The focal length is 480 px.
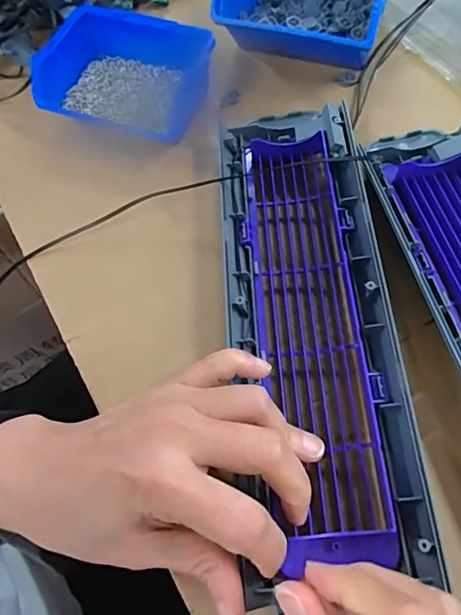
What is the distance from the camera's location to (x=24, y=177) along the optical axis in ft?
1.101

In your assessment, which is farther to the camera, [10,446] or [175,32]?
[175,32]

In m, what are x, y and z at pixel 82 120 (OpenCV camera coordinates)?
(-0.106, -0.134, 0.341)

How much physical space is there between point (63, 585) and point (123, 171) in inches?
12.20

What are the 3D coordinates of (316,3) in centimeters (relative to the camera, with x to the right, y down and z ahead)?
(7.1, -25.2, 37.9)

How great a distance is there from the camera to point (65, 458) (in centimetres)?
20.7

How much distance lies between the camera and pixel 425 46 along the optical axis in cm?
36.8

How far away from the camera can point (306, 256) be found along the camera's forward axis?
0.289 m

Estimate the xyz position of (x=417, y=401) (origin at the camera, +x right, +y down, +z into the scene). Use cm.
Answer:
(9.8, 4.9, 25.2)

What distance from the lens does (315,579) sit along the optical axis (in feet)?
0.556

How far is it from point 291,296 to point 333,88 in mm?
177

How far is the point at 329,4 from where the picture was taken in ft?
1.225

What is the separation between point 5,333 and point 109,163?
0.510 meters

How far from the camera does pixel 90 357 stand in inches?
10.94

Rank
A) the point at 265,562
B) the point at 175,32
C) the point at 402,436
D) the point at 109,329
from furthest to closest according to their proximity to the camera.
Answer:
the point at 175,32 > the point at 109,329 > the point at 402,436 > the point at 265,562

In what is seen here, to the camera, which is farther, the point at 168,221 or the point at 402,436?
the point at 168,221

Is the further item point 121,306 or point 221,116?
point 221,116

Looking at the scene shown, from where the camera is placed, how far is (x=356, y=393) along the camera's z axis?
0.252 m

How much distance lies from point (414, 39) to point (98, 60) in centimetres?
25.0

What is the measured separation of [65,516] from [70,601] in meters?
0.231

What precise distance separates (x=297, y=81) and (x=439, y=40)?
0.133 metres

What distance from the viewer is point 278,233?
0.301 meters

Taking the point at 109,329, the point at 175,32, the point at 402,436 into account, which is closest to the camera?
the point at 402,436
